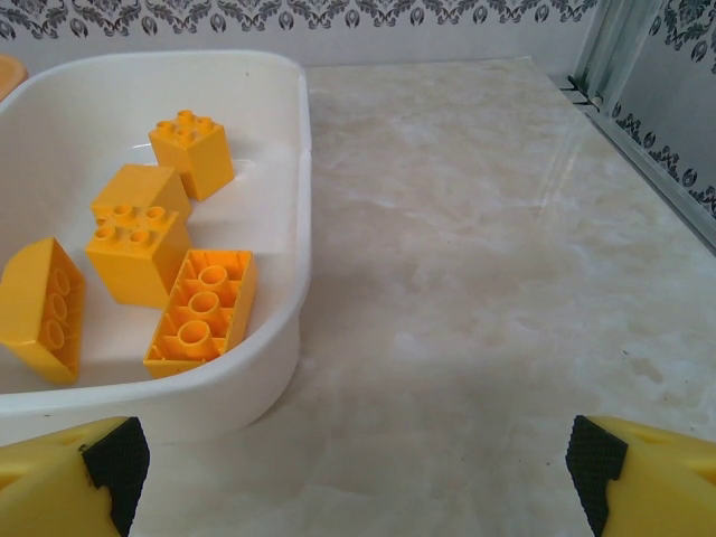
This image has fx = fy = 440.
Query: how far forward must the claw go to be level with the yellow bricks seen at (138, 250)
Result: Around 111 mm to go.
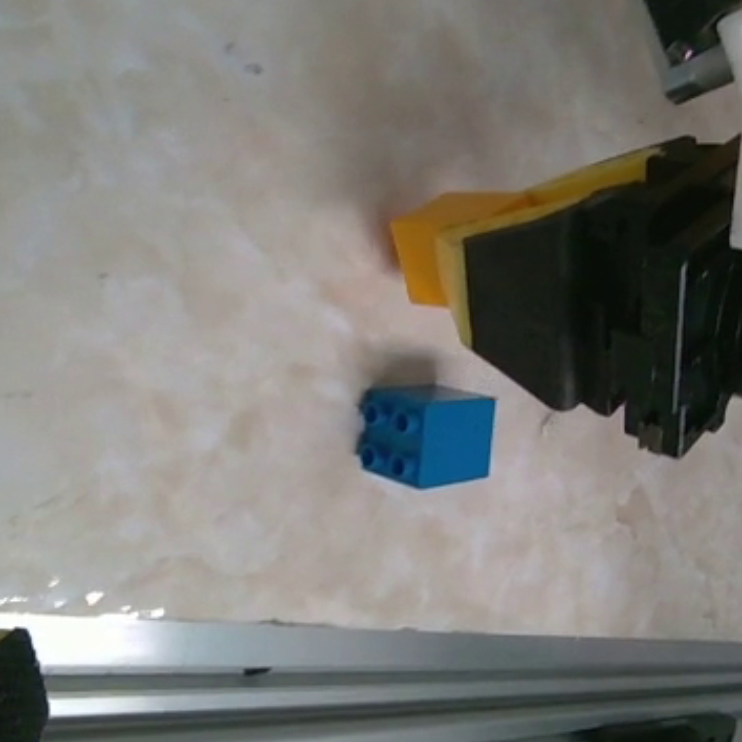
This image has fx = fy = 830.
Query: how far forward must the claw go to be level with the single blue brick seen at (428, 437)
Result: Around 183 mm to go.
